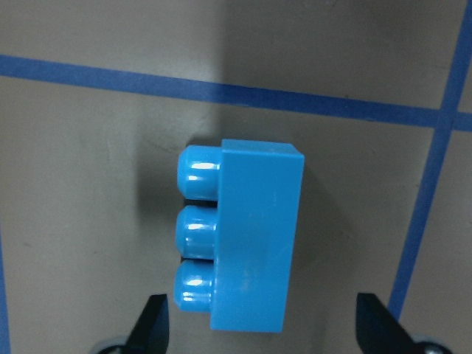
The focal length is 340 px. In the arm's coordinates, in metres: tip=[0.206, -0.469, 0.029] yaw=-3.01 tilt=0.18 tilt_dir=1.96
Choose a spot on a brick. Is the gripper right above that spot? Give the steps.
Brick: at (246, 247)
Spot straight below the gripper: (263, 296)
Error right in the image ≈ -0.009 m
Error up in the image ≈ 0.026 m
Image right, in the arm's axes = (cos(yaw), sin(yaw)) = (cos(-3.01), sin(-3.01)) = (-0.991, -0.131)
Image up, in the arm's axes = (-sin(yaw), cos(yaw)) = (0.131, -0.991)
Move = error right × image right + error up × image up = -0.009 × (-0.991, -0.131) + 0.026 × (0.131, -0.991) = (0.012, -0.025) m
Goal = tip + move = (0.206, -0.469) + (0.012, -0.025) = (0.218, -0.494) m
Length of the move = √(0.012² + (-0.025)²) = 0.028 m
Lined up (within 0.02 m)? 0.028 ≥ 0.02, so no
